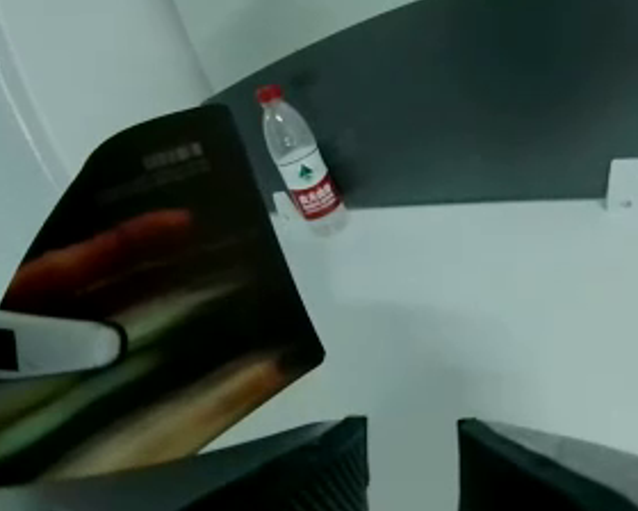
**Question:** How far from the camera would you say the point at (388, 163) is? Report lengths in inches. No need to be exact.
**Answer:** 18 in

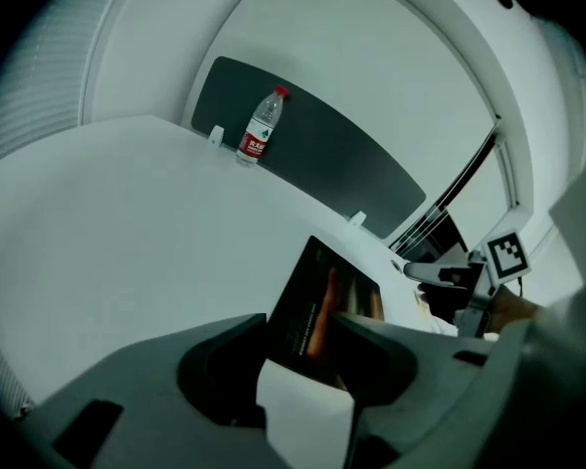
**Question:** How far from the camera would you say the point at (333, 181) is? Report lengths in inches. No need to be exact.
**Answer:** 18 in

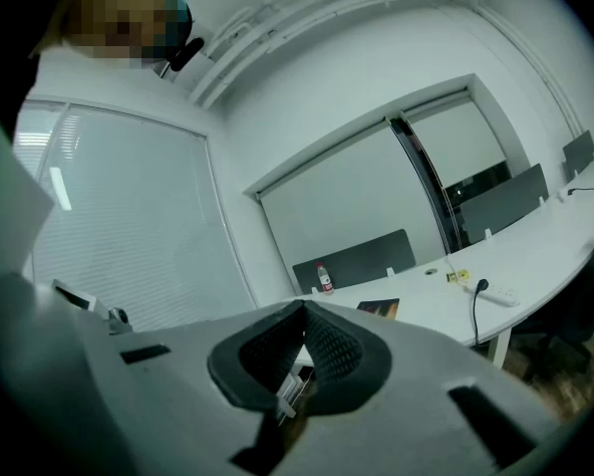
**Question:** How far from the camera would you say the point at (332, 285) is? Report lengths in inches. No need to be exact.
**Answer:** 40 in

